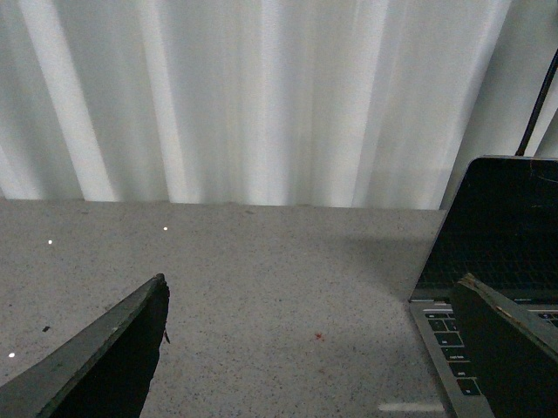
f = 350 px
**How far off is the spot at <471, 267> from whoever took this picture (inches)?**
15.2 inches

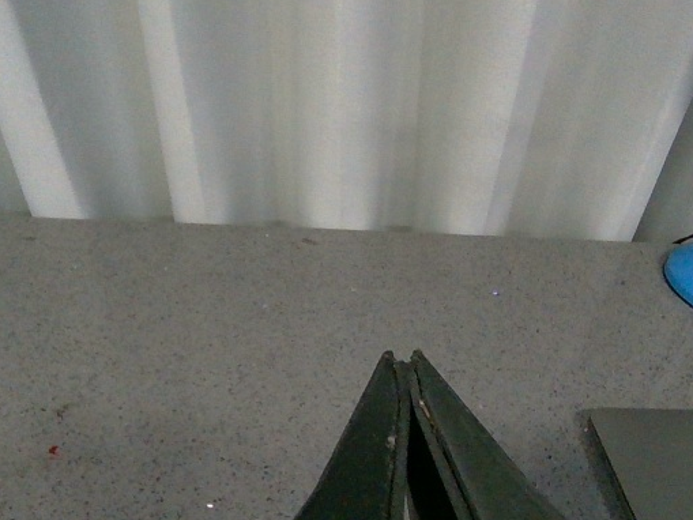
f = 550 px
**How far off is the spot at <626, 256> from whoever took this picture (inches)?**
22.3 inches

